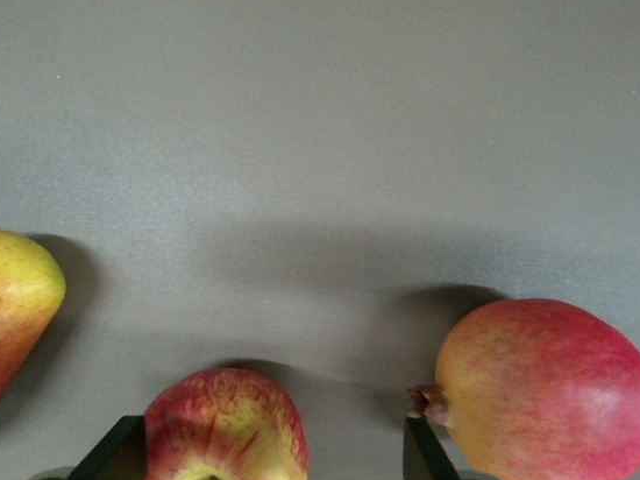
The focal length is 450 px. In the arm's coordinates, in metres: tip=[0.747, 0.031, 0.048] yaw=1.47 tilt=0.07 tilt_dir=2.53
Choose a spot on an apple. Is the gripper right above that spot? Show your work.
Apple: pixel (217, 471)
Going straight down, the gripper lands at: (274, 443)
Error right in the picture ≈ -0.019 m
Error up in the picture ≈ -0.004 m
Picture right, in the arm's axes = (cos(yaw), sin(yaw)) = (cos(1.47), sin(1.47)) = (0.101, 0.995)
Picture up, in the arm's axes = (-sin(yaw), cos(yaw)) = (-0.995, 0.101)
Move = error right × picture right + error up × picture up = -0.019 × (0.101, 0.995) + (-0.004) × (-0.995, 0.101) = (0.002, -0.019) m
New position = tip + move = (0.747, 0.031) + (0.002, -0.019) = (0.749, 0.012) m
Distance to move = √(0.002² + (-0.019)²) = 0.019 m
Lined up (within 0.02 m)? 0.019 < 0.02, so yes
